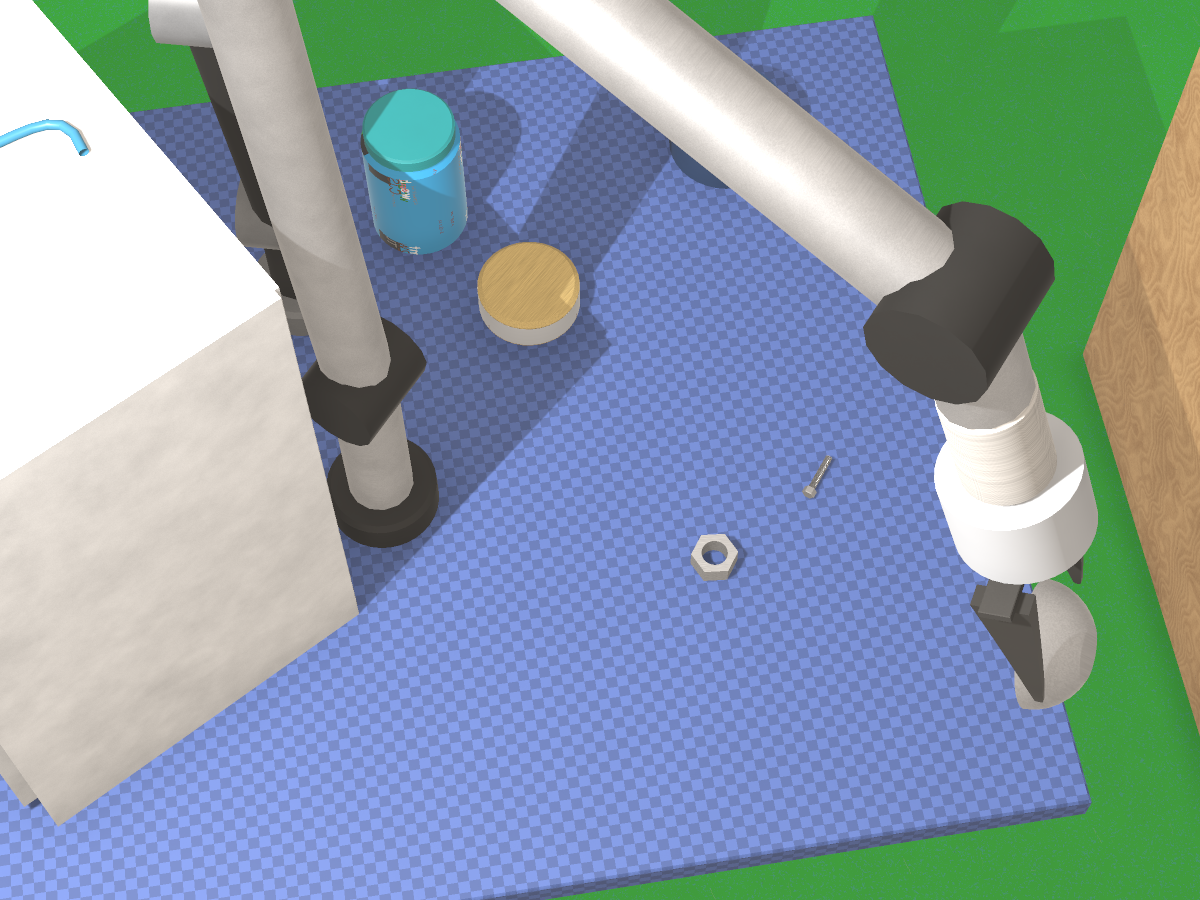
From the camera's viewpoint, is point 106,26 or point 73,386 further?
point 106,26

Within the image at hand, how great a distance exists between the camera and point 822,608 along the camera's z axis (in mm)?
1716

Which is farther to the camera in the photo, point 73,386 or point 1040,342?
point 1040,342

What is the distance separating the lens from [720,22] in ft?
9.497

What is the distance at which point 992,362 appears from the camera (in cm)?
103.0

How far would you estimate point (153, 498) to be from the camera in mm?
1374

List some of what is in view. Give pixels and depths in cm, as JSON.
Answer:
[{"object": "can", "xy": [528, 293], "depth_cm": 181.0}, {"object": "bowl", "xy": [1061, 645], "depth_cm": 128.4}]

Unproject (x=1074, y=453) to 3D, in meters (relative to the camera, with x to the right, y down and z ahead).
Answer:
(0.251, 0.002, 1.160)

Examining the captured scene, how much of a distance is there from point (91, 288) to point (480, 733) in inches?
20.60

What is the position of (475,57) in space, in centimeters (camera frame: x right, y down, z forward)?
(-16.3, -51.3, 286.9)

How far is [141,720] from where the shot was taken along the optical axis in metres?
1.596

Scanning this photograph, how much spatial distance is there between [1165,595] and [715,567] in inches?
37.12

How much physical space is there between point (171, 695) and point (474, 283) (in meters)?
0.459

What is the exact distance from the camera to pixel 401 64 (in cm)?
286.4

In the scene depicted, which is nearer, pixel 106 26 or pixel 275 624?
pixel 275 624

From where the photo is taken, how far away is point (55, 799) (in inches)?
62.90

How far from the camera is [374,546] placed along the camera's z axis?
1735 millimetres

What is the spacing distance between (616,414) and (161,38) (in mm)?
531
